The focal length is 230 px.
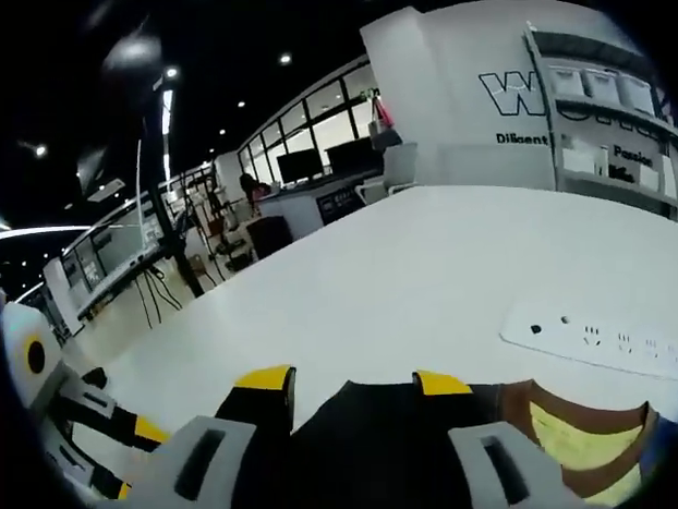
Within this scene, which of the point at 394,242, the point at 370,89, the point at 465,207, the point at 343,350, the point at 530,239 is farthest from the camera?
the point at 370,89

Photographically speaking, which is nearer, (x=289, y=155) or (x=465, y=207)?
(x=465, y=207)

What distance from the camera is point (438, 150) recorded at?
763 mm

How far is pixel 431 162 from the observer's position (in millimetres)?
2087

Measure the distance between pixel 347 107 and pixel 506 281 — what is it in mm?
3783

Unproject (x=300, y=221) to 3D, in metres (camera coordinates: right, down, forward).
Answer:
(-0.371, -0.315, 2.171)

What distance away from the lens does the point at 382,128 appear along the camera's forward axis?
6.791 feet

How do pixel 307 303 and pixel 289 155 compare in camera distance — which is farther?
pixel 289 155

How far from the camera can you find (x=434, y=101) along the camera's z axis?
1.749m

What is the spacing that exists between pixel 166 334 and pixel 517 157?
1.046m

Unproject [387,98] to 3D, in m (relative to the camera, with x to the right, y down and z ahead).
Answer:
(0.487, -1.656, 1.981)

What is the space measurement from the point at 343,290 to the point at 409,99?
2.376 metres

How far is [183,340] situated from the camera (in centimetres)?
26.4

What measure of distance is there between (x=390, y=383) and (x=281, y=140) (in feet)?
17.319

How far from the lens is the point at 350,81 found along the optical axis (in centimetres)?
284.4

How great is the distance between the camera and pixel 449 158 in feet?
2.411

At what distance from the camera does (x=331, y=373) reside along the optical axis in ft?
0.551
